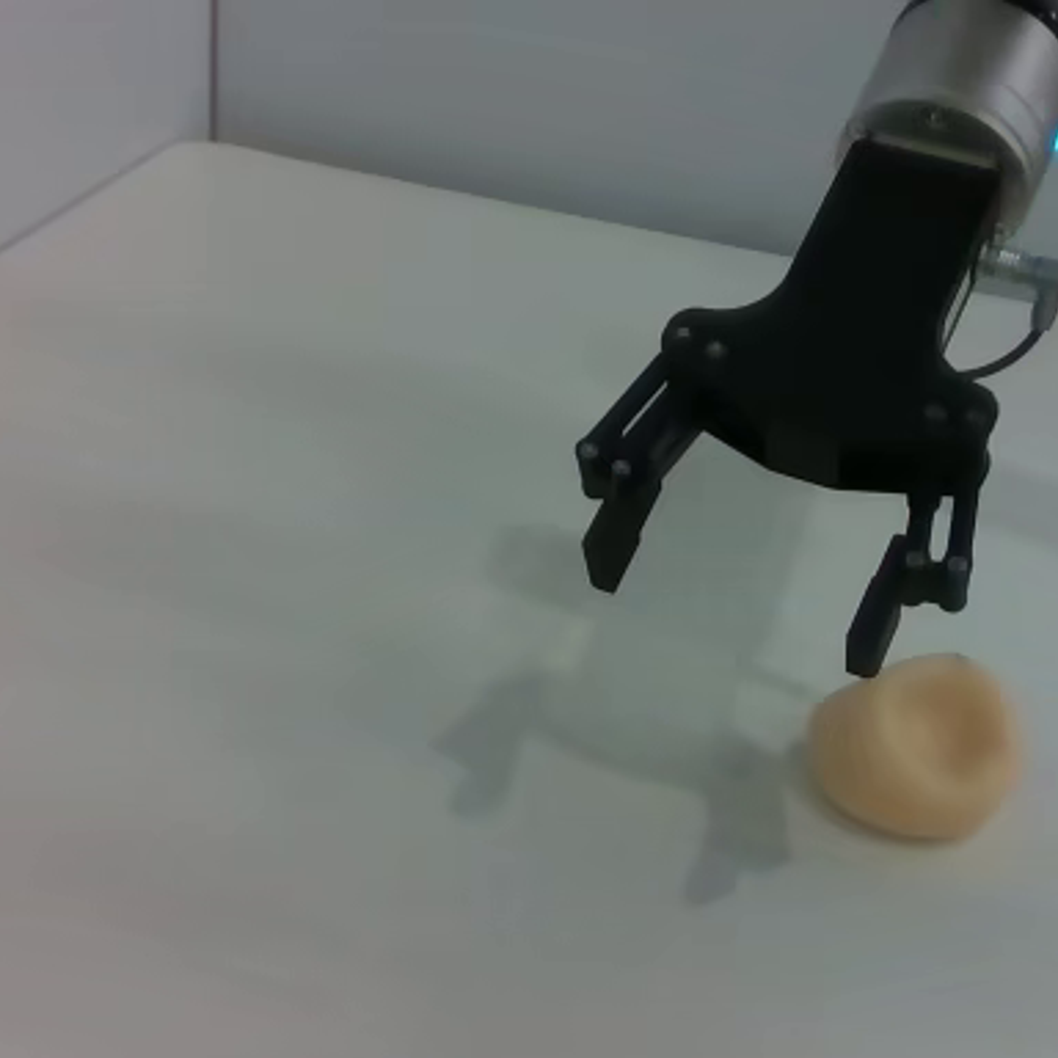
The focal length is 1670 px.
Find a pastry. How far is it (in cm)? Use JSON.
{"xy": [916, 750], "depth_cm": 48.6}
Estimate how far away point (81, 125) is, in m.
0.81
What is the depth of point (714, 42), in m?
0.88
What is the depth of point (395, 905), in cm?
45.4
